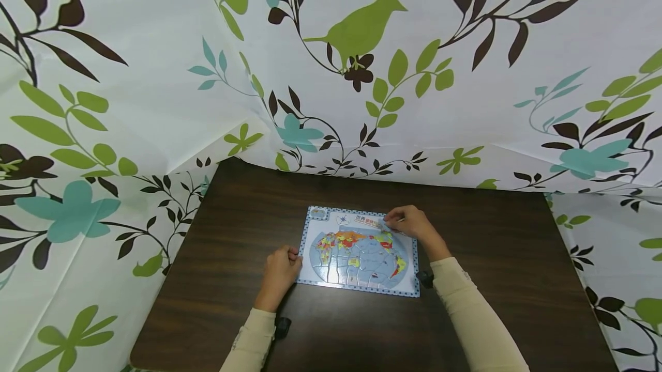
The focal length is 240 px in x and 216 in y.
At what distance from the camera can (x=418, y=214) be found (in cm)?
53.4

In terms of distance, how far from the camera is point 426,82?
34.4 centimetres

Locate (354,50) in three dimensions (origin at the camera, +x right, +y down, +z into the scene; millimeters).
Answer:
(26, -192, 304)

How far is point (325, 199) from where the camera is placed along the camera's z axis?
688 millimetres

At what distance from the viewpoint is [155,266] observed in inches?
20.76

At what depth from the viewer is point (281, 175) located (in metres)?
0.738

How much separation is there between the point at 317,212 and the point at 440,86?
17.50 inches

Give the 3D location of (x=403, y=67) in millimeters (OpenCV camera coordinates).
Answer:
(94, -179, 321)

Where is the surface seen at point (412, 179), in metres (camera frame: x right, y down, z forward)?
(0.217, -0.020, 0.656)

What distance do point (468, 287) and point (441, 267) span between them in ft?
0.170

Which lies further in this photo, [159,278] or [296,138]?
[159,278]

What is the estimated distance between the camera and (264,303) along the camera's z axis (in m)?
0.449

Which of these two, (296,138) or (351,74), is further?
(296,138)

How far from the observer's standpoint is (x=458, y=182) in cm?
65.6

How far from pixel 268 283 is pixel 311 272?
0.411ft

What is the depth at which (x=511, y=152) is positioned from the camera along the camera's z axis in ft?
1.688

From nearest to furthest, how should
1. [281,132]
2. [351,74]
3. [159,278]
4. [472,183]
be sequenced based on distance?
[351,74]
[281,132]
[159,278]
[472,183]

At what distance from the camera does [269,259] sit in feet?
1.681

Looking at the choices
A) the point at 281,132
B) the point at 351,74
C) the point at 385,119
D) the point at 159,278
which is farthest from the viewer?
the point at 159,278

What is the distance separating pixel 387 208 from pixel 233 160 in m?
0.506

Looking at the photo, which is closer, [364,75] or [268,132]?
[364,75]

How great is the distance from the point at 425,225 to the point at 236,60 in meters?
0.500

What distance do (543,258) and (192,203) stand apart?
894mm
